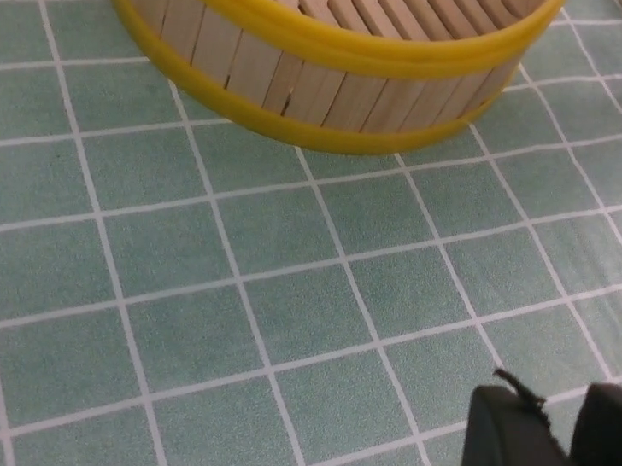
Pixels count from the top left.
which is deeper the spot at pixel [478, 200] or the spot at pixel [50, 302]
It's the spot at pixel [478, 200].
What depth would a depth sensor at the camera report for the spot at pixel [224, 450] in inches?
Maybe 11 in.
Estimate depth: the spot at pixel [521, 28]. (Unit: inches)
I'd say 13 in.
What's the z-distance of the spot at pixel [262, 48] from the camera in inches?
Depth: 12 in.
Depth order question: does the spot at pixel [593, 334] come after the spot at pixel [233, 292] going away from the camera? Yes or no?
yes
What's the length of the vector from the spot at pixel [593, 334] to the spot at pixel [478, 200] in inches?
That's roughly 3 in.
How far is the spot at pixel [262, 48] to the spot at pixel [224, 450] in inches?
Straight line: 6 in.
